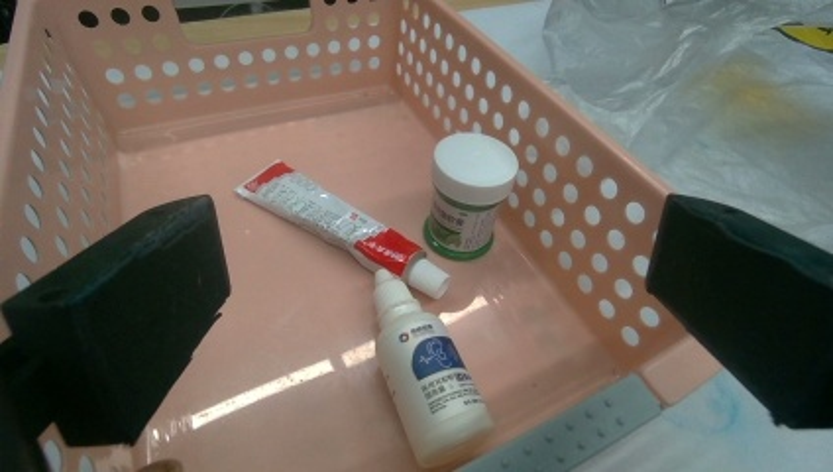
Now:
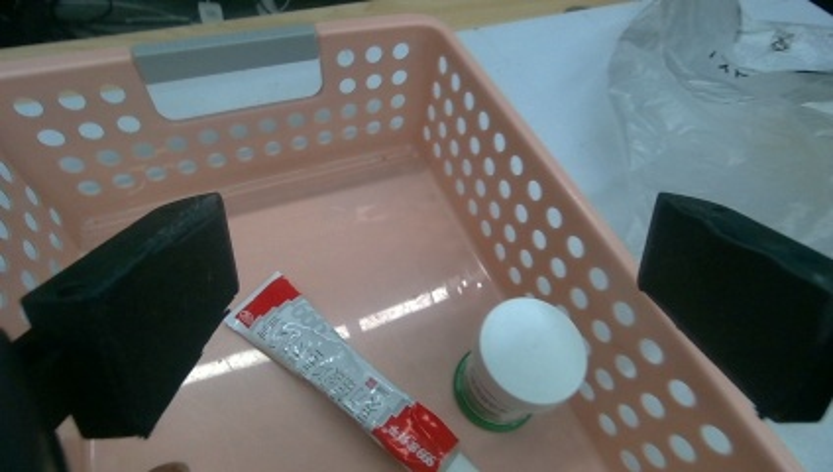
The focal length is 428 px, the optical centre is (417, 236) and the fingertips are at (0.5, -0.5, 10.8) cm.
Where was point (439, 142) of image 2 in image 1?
[408, 70]
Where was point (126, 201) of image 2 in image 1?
[154, 117]
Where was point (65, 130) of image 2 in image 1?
[112, 43]
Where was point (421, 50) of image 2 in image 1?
out of view
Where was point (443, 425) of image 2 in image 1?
[410, 241]
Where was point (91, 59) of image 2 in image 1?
out of view
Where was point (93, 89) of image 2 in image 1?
[136, 6]
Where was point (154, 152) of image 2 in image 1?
[178, 72]
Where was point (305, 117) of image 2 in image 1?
[299, 50]
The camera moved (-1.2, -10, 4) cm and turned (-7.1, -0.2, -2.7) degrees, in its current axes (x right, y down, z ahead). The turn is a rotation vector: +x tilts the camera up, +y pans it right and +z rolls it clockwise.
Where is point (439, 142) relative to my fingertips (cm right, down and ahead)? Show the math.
Match in image 1: (408, 70)
Lens distortion: small
With the camera's turn undone = (408, 70) rotated by (7.1, 0.2, 2.7) degrees = (419, 5)
Disparity in y = 5 - 142 = -137 px
Pixels from centre = 5 - 236 = -231 px
Depth = (focal length * move down - pixels from centre * move ahead) / disparity = (428 * (-10) - (-231) * 4) / (-137) = (-4280 - (-924)) / (-137) = -3356 / (-137) = 24.5 cm
Right of the camera = (x - centre x) * depth / focal length = (439 - 417) * 24.5 / 428 = 1.3 cm
Down from the camera = (y - centre y) * depth / focal length = (142 - 236) * 24.5 / 428 = -5.4 cm
From the fingertips = (right, down, depth) - fingertips = (1.3, -5.4, 24.5) - (0.5, -0.5, 10.8) = (0.8, -4.9, 13.7) cm
Between the fingers? no
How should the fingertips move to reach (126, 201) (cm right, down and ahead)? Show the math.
Match in image 1: (154, 117)
Lens distortion: small
With the camera's turn undone = (154, 117) rotated by (7.1, 0.2, 2.7) degrees = (152, 45)
Disparity in y = 45 - 201 = -156 px
Pixels from centre = 45 - 236 = -191 px
Depth = (focal length * move down - pixels from centre * move ahead) / disparity = (428 * (-10) - (-191) * 4) / (-156) = (-4280 - (-764)) / (-156) = -3516 / (-156) = 22.5 cm
Right of the camera = (x - centre x) * depth / focal length = (126 - 417) * 22.5 / 428 = -15.3 cm
Down from the camera = (y - centre y) * depth / focal length = (201 - 236) * 22.5 / 428 = -1.8 cm
From the fingertips = (right, down, depth) - fingertips = (-15.3, -1.8, 22.5) - (0.5, -0.5, 10.8) = (-15.8, -1.3, 11.7) cm
Between the fingers? no
